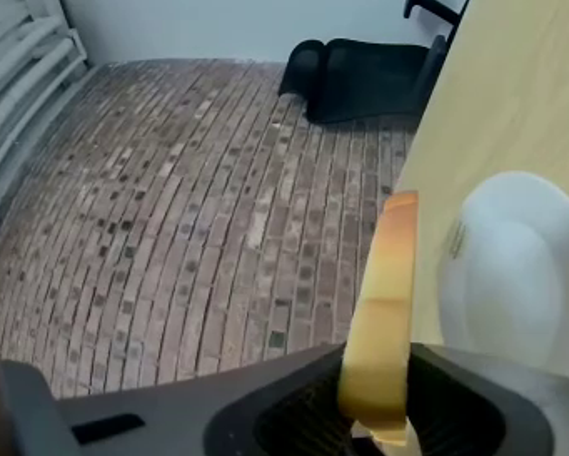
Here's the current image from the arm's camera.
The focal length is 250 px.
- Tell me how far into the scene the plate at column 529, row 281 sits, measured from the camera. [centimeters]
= 9.0
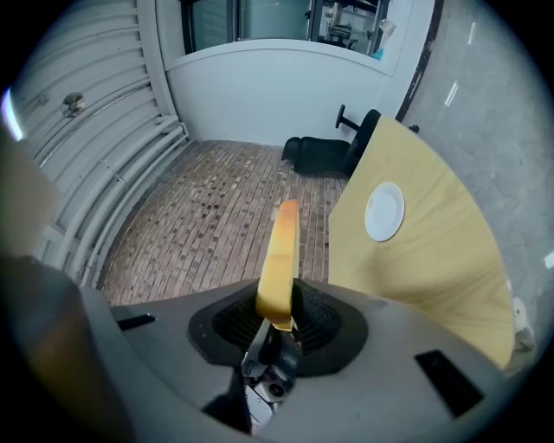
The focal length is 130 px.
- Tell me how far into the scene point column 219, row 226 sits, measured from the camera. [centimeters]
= 91.3
